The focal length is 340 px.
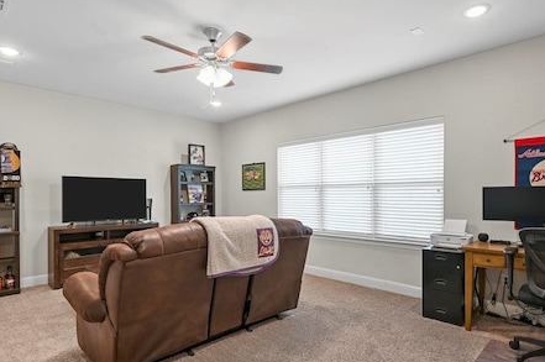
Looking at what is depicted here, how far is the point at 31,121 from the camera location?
477cm

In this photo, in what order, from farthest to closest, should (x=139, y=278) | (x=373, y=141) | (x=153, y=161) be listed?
(x=153, y=161), (x=373, y=141), (x=139, y=278)

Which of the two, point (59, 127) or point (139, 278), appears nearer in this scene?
point (139, 278)

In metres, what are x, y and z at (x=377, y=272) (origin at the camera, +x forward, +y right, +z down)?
(4.22, 1.37, 1.19)

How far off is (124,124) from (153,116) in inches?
20.5

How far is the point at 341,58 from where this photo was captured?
366 cm

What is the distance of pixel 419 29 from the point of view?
2.97m

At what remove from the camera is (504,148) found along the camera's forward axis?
318 cm

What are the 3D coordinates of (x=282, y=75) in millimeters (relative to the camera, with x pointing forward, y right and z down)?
(4214, 135, -1289)

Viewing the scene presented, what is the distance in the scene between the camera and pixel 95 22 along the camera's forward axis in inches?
119

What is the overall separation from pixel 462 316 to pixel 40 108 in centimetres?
573

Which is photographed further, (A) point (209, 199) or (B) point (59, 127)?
(A) point (209, 199)

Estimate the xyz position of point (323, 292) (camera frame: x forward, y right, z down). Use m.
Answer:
(4.11, 0.64, 1.40)

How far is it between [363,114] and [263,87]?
1.40 metres

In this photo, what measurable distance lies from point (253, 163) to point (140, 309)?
415 cm

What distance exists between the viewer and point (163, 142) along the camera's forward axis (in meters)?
6.02

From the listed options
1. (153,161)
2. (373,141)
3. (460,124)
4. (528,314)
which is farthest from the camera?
(153,161)

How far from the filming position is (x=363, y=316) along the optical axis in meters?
3.23

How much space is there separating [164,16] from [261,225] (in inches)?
74.0

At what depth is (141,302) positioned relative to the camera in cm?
215

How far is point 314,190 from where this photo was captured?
5.16 metres

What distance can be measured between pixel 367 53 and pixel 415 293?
2.76 m
